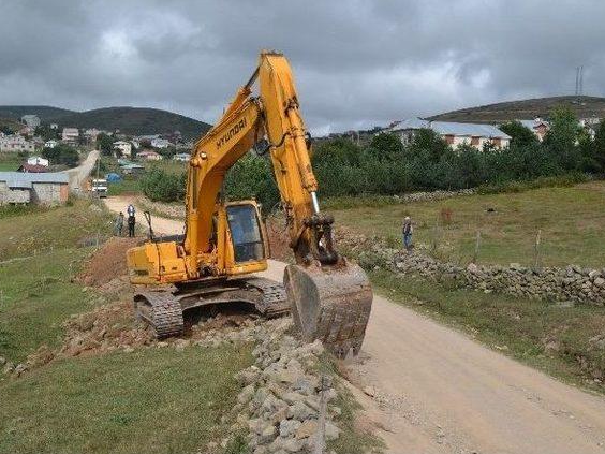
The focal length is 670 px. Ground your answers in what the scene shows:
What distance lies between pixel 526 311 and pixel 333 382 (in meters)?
9.65

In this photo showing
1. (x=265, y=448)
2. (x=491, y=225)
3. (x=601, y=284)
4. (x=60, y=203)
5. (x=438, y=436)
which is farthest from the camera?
(x=60, y=203)

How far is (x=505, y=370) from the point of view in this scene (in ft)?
44.1

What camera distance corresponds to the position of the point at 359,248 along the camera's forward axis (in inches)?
1158

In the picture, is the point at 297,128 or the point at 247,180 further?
the point at 247,180

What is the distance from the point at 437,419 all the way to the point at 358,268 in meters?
2.59

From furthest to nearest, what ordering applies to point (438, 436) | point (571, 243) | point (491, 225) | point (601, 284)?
point (491, 225) > point (571, 243) > point (601, 284) > point (438, 436)

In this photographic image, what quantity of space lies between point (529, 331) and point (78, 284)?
18.7 metres

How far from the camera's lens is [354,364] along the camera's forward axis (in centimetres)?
1231

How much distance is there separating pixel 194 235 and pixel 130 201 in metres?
55.2

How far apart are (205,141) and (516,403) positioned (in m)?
8.72

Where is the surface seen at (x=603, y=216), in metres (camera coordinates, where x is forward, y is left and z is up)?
(39.20, -17.59, 0.63)

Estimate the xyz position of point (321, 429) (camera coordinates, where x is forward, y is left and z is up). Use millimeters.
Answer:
(6922, -195, -2108)

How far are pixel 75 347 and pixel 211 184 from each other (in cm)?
533

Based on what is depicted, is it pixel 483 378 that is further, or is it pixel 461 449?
pixel 483 378

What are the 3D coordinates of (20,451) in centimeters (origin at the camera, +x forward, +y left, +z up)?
(933, 397, -316)

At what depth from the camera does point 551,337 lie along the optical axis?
16.0 m

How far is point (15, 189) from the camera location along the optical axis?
5953cm

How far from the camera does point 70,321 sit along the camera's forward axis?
19.7m

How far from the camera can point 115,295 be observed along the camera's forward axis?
74.2 ft

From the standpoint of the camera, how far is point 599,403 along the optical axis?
12104 mm

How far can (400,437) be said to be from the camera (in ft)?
29.8

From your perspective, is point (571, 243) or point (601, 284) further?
point (571, 243)
